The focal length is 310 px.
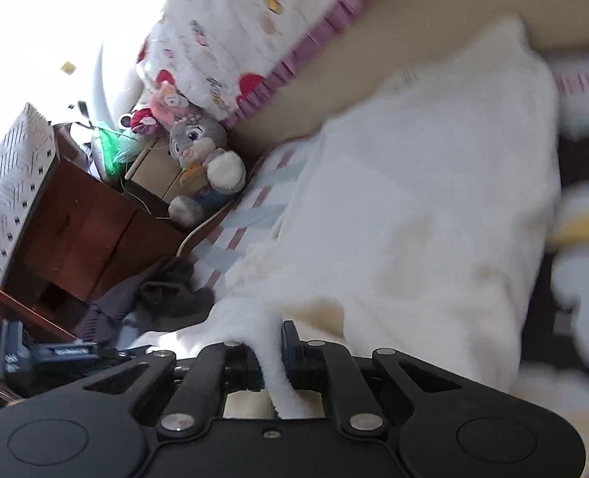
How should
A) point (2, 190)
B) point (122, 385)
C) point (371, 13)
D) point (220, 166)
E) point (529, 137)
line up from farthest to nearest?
1. point (220, 166)
2. point (2, 190)
3. point (371, 13)
4. point (529, 137)
5. point (122, 385)

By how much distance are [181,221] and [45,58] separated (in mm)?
1211

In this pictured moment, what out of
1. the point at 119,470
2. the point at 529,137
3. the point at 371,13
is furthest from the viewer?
the point at 371,13

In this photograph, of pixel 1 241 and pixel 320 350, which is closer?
pixel 320 350

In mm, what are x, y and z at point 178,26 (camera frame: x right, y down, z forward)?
(-287, -557, 646)

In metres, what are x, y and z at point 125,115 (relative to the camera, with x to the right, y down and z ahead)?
(-0.671, -0.510, 1.077)

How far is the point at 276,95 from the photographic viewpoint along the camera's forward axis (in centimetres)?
72.0

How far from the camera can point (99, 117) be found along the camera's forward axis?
44.83 inches

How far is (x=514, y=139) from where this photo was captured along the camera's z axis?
0.28 metres

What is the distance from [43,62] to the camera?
101.3 cm

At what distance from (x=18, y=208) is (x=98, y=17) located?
113.7 centimetres

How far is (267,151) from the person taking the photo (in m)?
1.01

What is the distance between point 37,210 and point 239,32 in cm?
69.5

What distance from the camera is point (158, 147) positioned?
1056mm

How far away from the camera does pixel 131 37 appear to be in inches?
42.32

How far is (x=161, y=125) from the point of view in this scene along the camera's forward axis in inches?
39.94

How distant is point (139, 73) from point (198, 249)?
77.0 cm

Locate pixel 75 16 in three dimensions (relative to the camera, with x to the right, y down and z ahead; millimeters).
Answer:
(-1069, -1156, 1002)

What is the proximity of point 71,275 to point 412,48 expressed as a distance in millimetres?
972

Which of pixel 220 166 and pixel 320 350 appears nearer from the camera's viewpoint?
pixel 320 350

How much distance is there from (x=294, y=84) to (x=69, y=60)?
1283mm

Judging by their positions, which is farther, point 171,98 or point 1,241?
point 171,98

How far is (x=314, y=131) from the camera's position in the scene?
800mm
